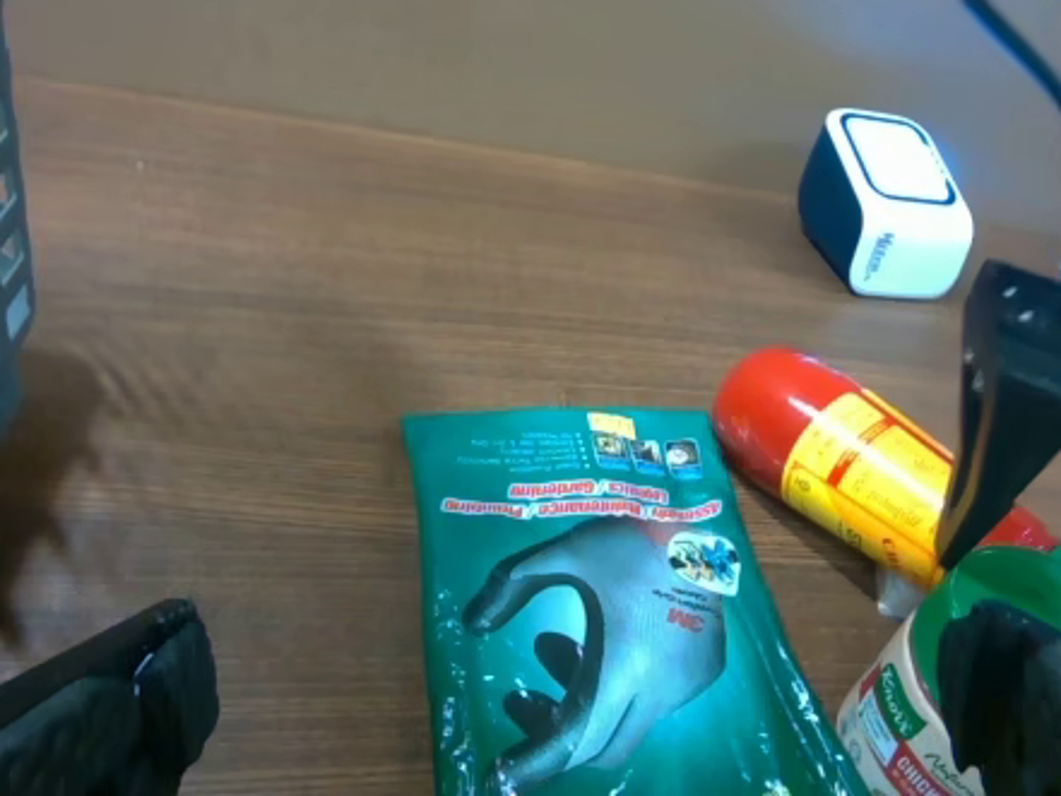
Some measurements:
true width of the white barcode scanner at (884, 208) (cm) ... 11
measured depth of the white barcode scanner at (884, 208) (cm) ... 51
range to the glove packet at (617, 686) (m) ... 0.25
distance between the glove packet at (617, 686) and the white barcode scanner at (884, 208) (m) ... 0.38
